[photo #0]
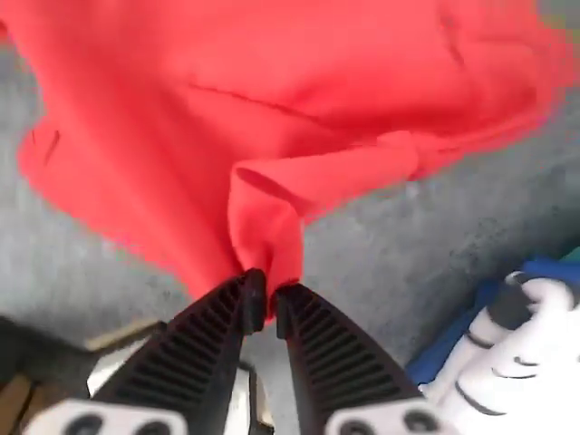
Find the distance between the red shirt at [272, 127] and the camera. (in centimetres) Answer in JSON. {"result_cm": 18.5}
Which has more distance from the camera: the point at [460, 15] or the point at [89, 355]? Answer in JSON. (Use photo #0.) {"result": "point at [89, 355]"}
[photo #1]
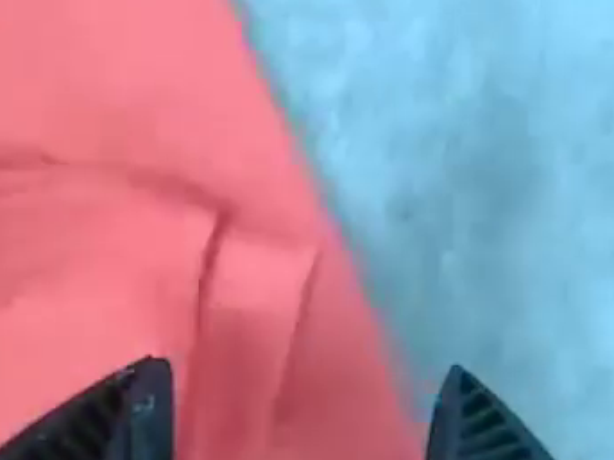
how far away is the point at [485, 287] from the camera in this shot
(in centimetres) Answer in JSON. {"result_cm": 19.9}
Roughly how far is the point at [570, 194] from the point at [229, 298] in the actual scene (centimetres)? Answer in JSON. {"result_cm": 8.7}
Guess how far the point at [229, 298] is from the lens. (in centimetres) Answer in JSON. {"result_cm": 17.2}
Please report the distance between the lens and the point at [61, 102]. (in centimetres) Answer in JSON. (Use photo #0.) {"result_cm": 17.0}
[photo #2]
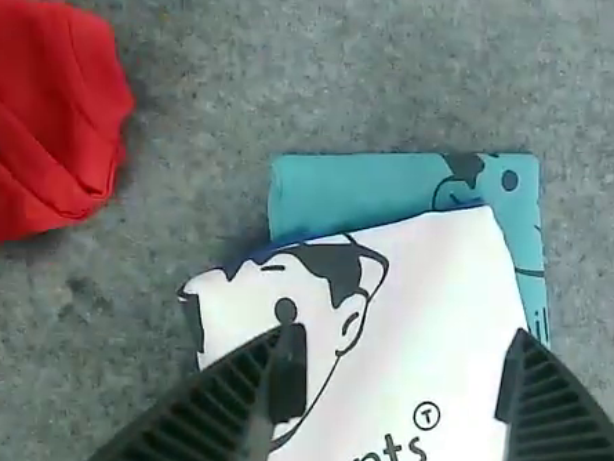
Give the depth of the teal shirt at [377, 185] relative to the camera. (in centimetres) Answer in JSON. {"result_cm": 30.2}
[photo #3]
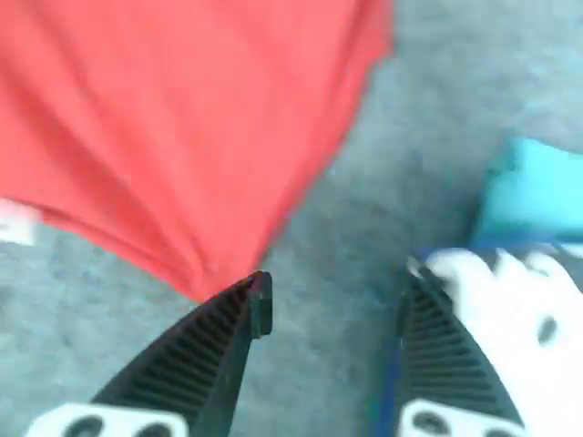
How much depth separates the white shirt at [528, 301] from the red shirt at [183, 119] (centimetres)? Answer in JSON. {"result_cm": 4.3}
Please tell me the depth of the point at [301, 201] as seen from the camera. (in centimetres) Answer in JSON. {"result_cm": 17.6}
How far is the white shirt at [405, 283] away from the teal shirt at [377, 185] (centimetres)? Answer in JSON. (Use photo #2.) {"result_cm": 6.1}
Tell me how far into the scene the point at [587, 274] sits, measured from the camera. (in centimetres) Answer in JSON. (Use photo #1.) {"result_cm": 20.9}
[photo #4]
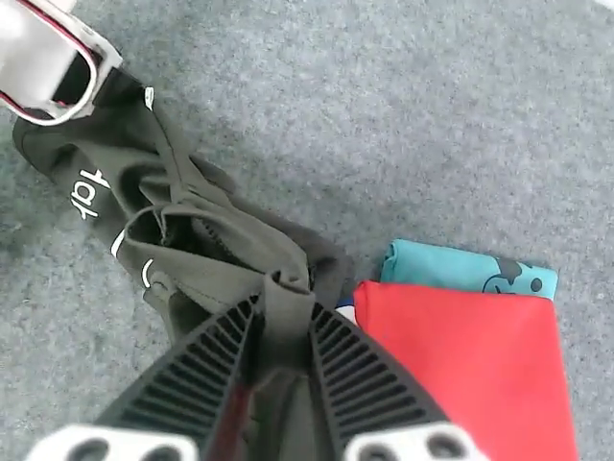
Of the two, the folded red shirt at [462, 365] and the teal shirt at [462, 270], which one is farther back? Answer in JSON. {"result": "teal shirt"}
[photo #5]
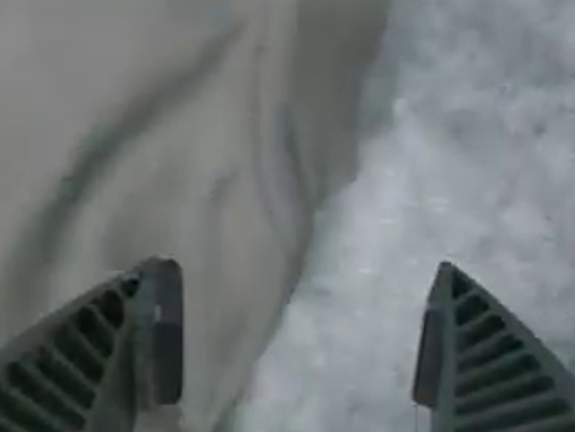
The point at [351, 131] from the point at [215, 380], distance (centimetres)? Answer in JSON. {"result_cm": 6.7}
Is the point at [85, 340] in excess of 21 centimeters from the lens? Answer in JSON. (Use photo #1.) {"result": false}
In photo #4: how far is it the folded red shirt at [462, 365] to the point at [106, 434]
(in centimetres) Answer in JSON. {"result_cm": 23.5}
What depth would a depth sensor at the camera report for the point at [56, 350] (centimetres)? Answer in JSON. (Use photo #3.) {"result_cm": 16.3}
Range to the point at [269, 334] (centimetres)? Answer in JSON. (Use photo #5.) {"result_cm": 22.4}
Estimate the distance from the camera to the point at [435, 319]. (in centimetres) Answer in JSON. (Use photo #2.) {"result_cm": 26.1}
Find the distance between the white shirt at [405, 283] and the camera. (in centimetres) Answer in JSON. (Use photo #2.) {"result_cm": 26.2}
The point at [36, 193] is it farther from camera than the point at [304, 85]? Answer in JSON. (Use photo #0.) {"result": true}
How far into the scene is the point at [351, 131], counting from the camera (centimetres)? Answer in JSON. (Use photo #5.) {"result_cm": 21.4}
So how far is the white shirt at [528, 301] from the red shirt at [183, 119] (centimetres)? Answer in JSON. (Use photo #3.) {"result_cm": 13.7}
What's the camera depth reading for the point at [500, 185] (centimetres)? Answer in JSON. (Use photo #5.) {"result_cm": 22.2}
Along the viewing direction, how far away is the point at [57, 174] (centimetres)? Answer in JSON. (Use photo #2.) {"result_cm": 26.5}
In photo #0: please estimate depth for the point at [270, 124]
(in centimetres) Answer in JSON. {"result_cm": 18.4}
